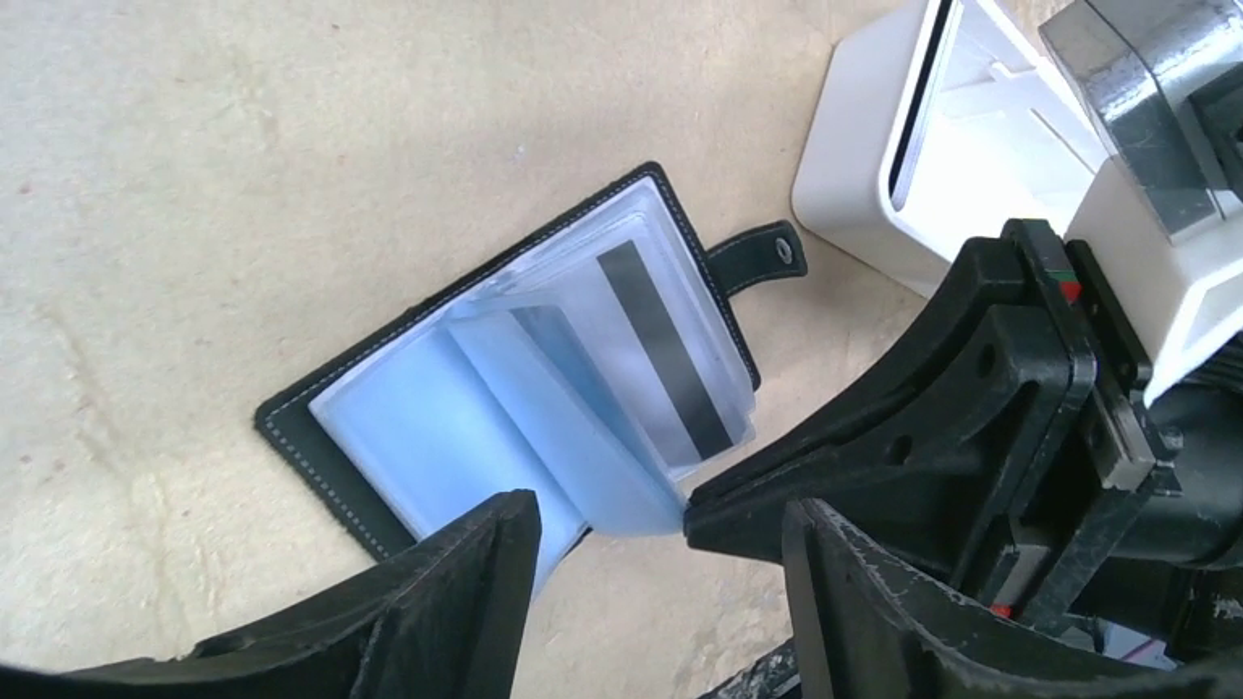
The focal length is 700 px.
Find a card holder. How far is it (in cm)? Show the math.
Pixel: (559, 384)
Endpoints: (356, 536), (804, 258)
Size in pixels = √((804 − 356)² + (536 − 258)²) = 527 px
True size ≈ 17.4 cm
Depth = focal length × true size / size in pixels = 700 × 17.4 / 527 = 23.1 cm
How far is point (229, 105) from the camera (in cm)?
18.5
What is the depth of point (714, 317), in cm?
26.4
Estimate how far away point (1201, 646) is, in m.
0.398
